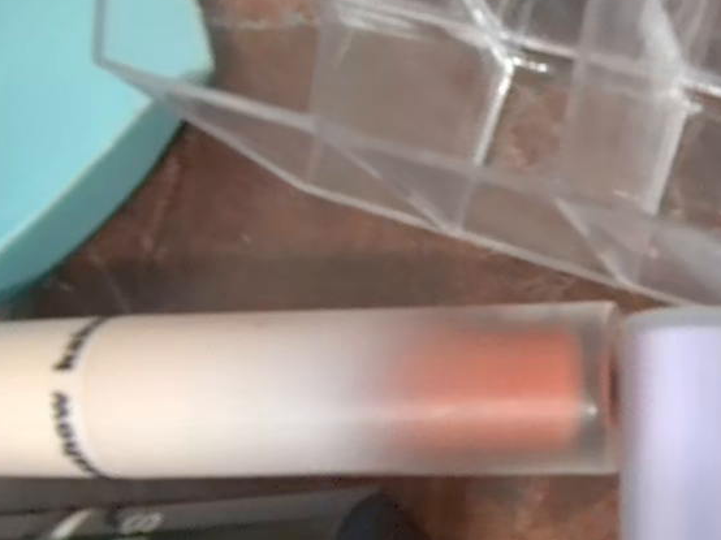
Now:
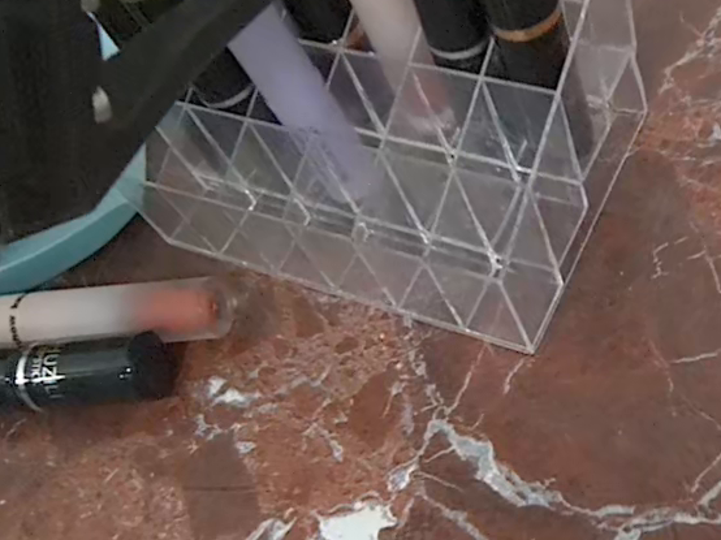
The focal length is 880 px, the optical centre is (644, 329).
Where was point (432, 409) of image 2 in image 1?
out of view
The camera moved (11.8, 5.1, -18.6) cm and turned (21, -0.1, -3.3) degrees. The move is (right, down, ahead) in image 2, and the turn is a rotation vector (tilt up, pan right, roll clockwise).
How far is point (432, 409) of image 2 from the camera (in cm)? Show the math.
Match in image 1: out of view, so can't triangulate
Depth by eye ≈ 26.0 cm
